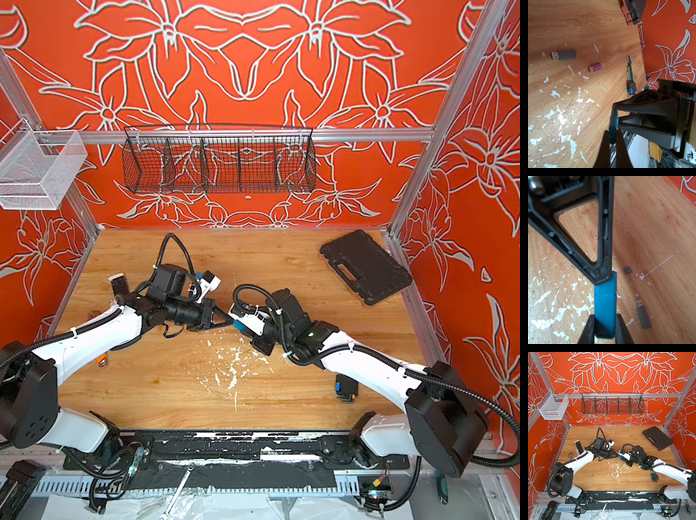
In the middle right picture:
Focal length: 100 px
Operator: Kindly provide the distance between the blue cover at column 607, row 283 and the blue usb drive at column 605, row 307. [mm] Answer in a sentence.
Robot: The actual distance between the blue cover at column 607, row 283 and the blue usb drive at column 605, row 307 is close to 20 millimeters.
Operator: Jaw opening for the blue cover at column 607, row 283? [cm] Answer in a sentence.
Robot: The true width of the blue cover at column 607, row 283 is 2 centimeters.
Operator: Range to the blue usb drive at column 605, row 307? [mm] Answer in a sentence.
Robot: From the viewpoint of this photo, the blue usb drive at column 605, row 307 is 90 millimeters away.
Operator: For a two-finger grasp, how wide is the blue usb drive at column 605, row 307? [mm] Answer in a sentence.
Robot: Edge to edge, the blue usb drive at column 605, row 307 spans 19 millimeters.
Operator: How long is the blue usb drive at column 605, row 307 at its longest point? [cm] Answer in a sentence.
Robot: A ruler laid along the blue usb drive at column 605, row 307 would read about 5 centimeters.
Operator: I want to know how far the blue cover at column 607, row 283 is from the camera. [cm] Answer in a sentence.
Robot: The depth of the blue cover at column 607, row 283 is 9 centimeters.
